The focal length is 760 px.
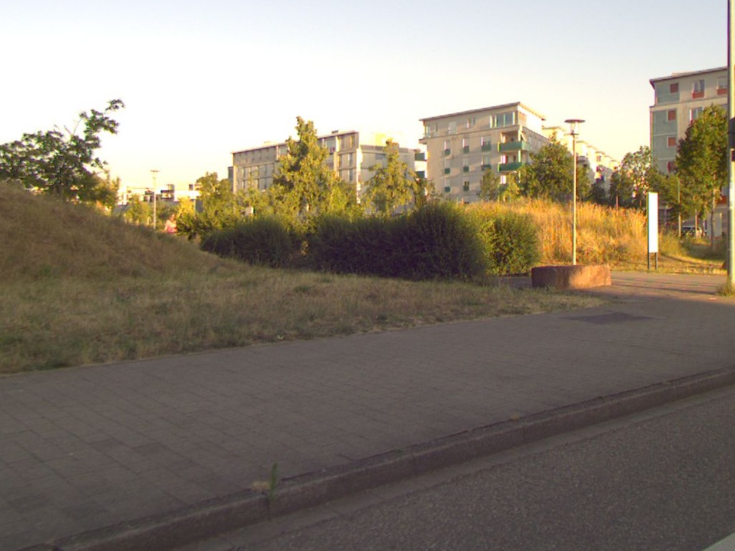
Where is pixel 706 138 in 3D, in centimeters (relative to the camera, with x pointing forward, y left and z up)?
(2960, -1323, 520)

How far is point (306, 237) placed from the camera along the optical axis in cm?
2112

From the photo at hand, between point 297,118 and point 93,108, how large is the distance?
1937 centimetres

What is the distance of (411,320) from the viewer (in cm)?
941

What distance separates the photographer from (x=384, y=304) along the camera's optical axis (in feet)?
33.8

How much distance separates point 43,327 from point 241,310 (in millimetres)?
2212

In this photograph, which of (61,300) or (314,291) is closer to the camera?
(61,300)

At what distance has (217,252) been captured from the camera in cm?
1898

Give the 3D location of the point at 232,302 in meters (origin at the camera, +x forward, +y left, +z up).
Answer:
(10.08, 1.80, -0.33)

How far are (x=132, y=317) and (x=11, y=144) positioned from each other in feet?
56.6

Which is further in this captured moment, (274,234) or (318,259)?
(274,234)

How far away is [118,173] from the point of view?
189ft

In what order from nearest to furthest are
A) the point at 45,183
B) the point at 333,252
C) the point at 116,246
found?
1. the point at 116,246
2. the point at 333,252
3. the point at 45,183

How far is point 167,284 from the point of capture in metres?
12.2

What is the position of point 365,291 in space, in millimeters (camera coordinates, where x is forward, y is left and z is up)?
(12008, 27, -228)

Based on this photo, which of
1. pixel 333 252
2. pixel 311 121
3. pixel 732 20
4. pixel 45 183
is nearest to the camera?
pixel 732 20

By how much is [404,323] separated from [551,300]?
338 cm

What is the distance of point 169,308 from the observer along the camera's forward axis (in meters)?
9.76

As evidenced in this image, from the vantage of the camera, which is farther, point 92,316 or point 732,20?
point 732,20

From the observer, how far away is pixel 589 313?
10.5m

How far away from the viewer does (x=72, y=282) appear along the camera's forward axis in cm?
1284

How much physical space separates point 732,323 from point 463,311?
3.31 metres

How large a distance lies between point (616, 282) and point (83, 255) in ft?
35.5
